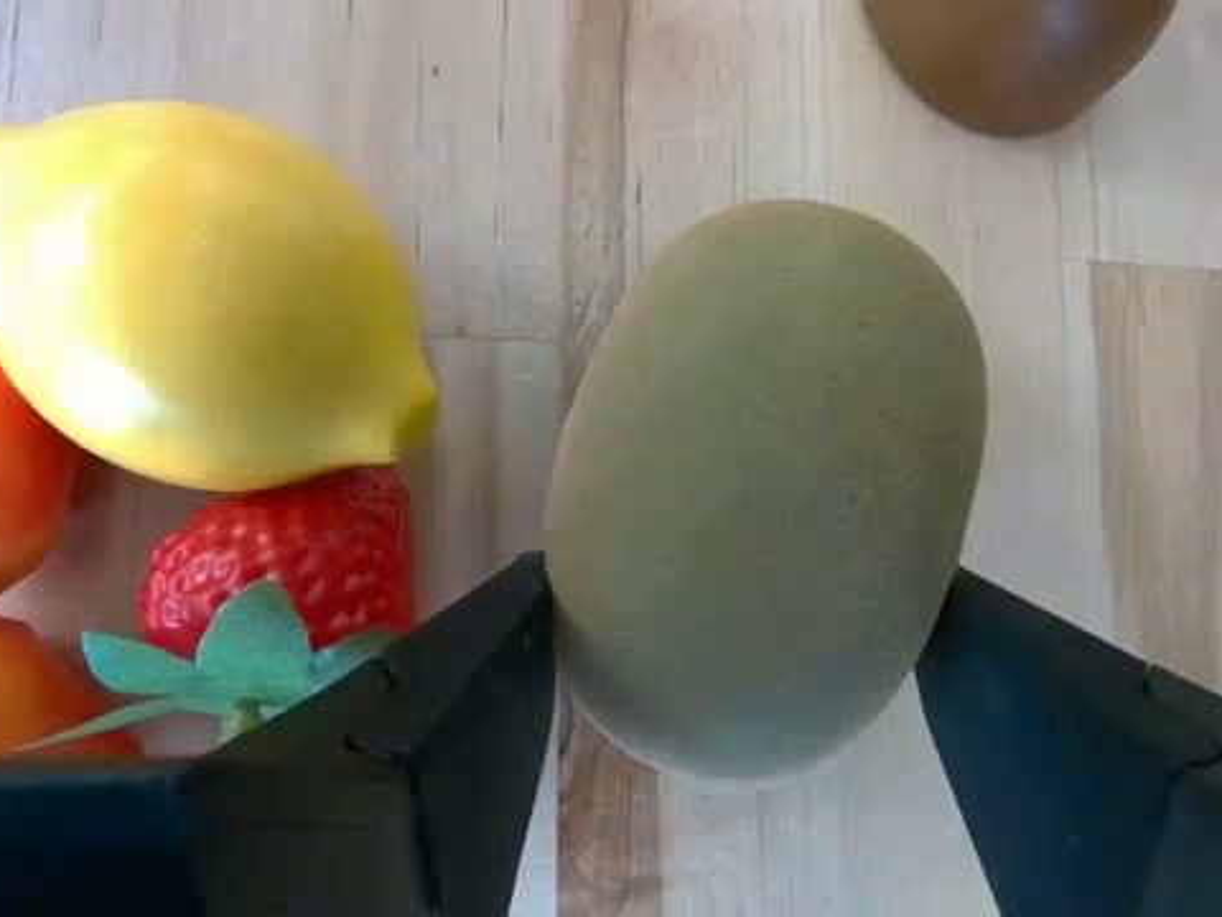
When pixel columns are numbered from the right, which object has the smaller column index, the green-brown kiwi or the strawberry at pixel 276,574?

the green-brown kiwi

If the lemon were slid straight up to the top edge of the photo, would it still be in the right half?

no

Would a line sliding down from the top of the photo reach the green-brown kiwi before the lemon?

no

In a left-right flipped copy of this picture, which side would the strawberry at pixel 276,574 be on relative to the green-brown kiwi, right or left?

right

